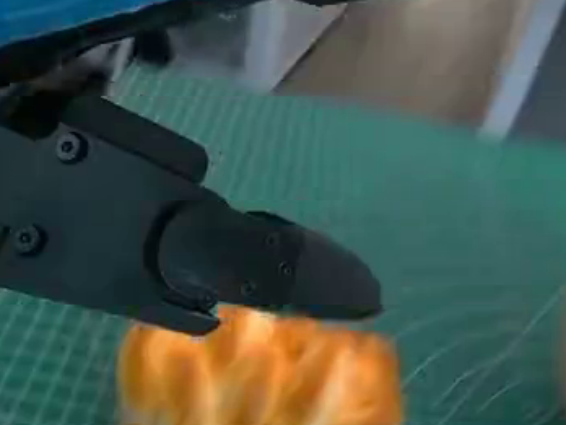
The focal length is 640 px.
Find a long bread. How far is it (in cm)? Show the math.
Pixel: (259, 394)
Opposite edges: (116, 371), (402, 419)
Span in the image = sqrt((402 - 116)**2 + (419 - 371)**2) = 290 px
Real span ~ 10.6 cm
Depth = focal length * real span / span in the image = 640 * 10.6 / 290 = 23.4 cm
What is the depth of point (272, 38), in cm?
113.3
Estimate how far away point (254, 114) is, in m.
0.441
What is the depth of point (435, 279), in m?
0.351
